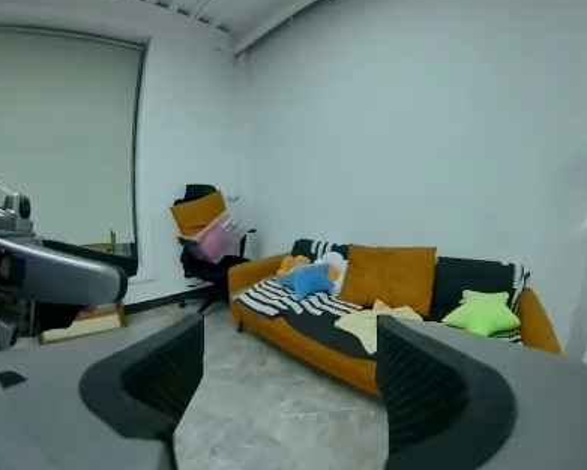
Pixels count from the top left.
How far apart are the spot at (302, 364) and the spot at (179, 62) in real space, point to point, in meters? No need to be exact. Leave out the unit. 2.7
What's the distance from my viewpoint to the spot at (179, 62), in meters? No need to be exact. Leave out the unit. 1.6
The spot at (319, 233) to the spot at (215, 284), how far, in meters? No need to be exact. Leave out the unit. 1.0
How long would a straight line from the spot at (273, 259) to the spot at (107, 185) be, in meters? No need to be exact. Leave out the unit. 1.5
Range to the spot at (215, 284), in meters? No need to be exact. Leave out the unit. 1.9
